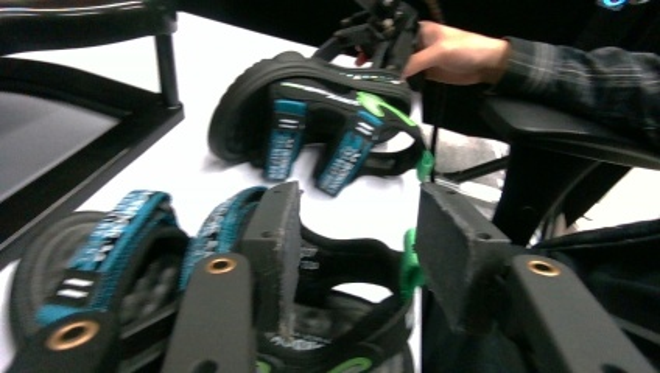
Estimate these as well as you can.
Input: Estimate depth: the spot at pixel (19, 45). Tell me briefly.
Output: The spot at pixel (19, 45) appears at a camera distance of 0.161 m.
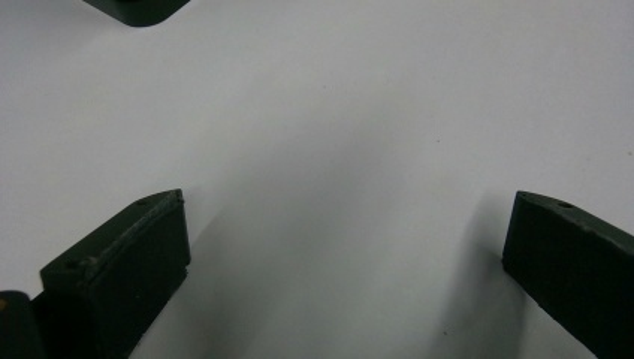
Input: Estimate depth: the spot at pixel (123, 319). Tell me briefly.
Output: The spot at pixel (123, 319) appears at a camera distance of 0.062 m.
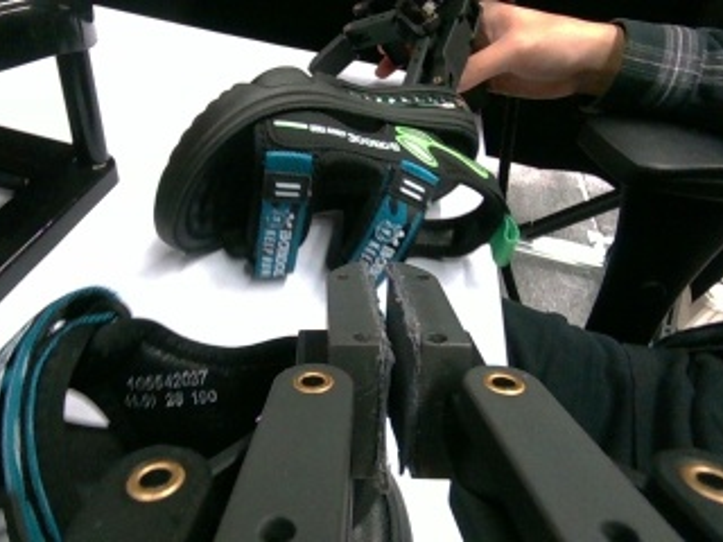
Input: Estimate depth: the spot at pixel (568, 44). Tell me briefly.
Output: The spot at pixel (568, 44) appears at a camera distance of 0.364 m.
